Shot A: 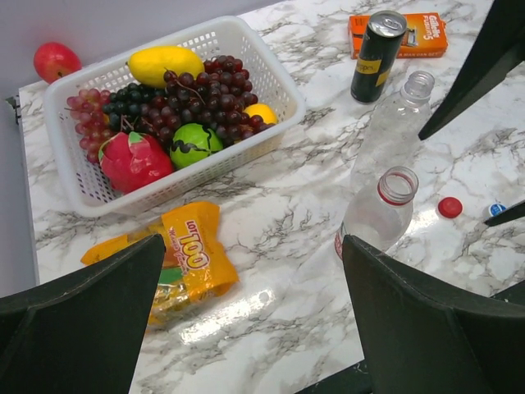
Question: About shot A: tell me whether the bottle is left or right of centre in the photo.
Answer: right

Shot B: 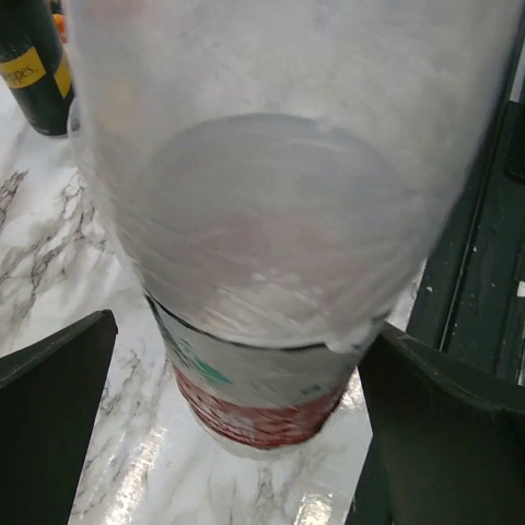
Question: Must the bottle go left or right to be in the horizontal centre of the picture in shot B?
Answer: right

